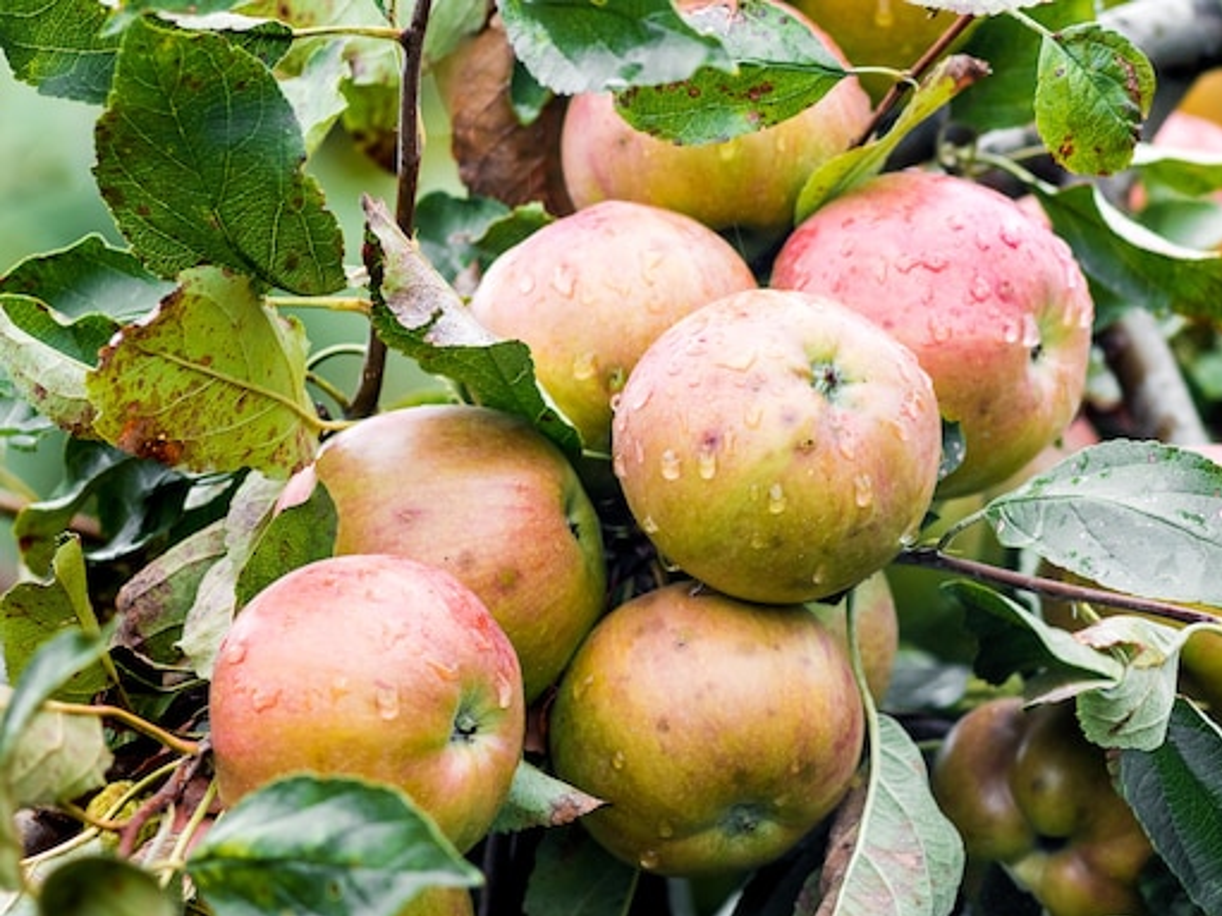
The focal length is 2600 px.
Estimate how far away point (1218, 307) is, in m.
0.719
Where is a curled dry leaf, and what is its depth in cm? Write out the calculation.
Pixel: (500, 127)
Endpoints: (462, 46), (553, 214)
Size in pixels = √((553 − 462)² + (214 − 46)²) = 191 px
Real size ≈ 5.4 cm
Depth = focal length × real size ÷ size in pixels = 2600 × 5.4 ÷ 191 = 73.5 cm
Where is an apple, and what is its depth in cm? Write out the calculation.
Pixel: (960, 307)
Endpoints: (852, 192), (1067, 424)
Size in pixels = √((1067 − 852)² + (424 − 192)²) = 316 px
Real size ≈ 7.8 cm
Depth = focal length × real size ÷ size in pixels = 2600 × 7.8 ÷ 316 = 64.2 cm
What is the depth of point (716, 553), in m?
0.593
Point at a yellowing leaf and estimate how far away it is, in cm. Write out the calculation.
Pixel: (209, 381)
Endpoints: (99, 364), (309, 398)
Size in pixels = √((309 − 99)² + (398 − 364)²) = 213 px
Real size ≈ 4.9 cm
Depth = focal length × real size ÷ size in pixels = 2600 × 4.9 ÷ 213 = 59.8 cm
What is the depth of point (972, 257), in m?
0.639
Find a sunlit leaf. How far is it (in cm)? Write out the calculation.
Pixel: (321, 862)
Endpoints: (190, 874), (455, 850)
Size in pixels = √((455 − 190)² + (874 − 850)²) = 266 px
Real size ≈ 5.0 cm
Depth = focal length × real size ÷ size in pixels = 2600 × 5.0 ÷ 266 = 48.9 cm
